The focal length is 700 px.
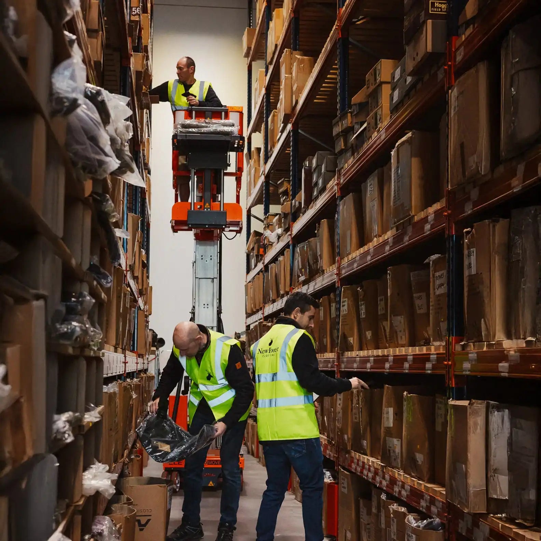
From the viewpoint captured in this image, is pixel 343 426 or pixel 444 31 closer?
pixel 444 31

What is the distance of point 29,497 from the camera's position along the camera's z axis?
1.91m

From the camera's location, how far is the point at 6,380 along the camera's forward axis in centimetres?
149

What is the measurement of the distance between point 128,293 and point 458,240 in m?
2.86

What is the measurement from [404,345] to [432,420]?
0.55 m

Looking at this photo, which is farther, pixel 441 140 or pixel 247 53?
pixel 247 53

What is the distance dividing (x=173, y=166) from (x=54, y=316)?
21.6 feet

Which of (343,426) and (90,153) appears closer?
(90,153)

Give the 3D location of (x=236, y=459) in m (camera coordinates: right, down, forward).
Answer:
(-0.28, 1.54, 5.73)

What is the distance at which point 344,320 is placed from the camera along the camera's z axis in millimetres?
5707

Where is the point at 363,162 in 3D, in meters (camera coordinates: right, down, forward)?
(0.69, -0.80, 5.21)

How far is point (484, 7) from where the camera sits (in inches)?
127

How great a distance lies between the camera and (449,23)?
11.9 ft

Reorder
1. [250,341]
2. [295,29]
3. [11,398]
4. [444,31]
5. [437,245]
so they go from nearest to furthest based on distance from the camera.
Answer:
[11,398] → [444,31] → [437,245] → [295,29] → [250,341]

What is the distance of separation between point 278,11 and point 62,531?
27.6 ft

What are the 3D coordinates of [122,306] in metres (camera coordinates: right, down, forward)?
(-1.03, 0.25, 4.88)

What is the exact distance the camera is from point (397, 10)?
636cm

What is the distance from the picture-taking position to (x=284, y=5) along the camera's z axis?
870cm

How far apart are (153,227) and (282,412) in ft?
33.6

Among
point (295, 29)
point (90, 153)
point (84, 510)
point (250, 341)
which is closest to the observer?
point (90, 153)

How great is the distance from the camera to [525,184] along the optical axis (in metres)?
2.78

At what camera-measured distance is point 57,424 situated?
7.41 feet

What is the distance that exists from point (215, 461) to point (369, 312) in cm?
351
